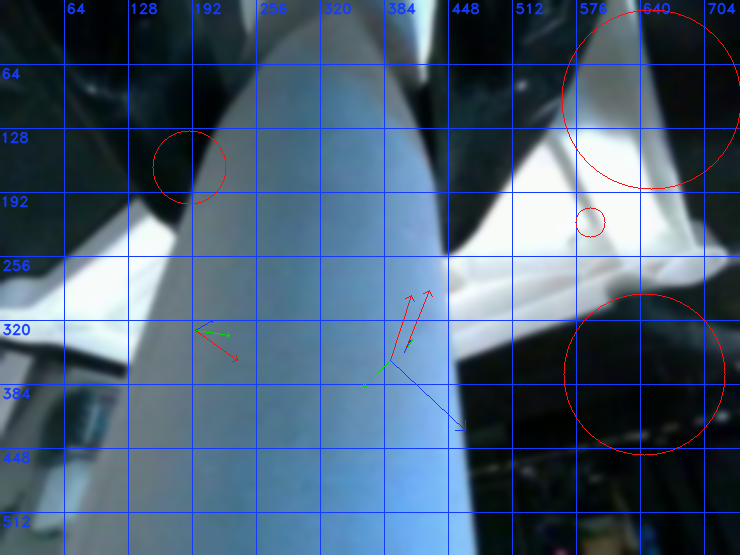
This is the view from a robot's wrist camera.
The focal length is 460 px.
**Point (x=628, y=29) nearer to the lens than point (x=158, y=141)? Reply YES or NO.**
NO.

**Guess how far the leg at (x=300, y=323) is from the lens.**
5.1 centimeters.

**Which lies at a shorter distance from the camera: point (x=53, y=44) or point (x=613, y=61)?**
Point (x=53, y=44).

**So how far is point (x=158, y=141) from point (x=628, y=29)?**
22.6 centimeters.

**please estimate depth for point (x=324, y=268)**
5.5 centimeters.

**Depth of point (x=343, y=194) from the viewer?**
6.2 centimeters.

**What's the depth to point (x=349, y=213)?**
6.0 centimeters.

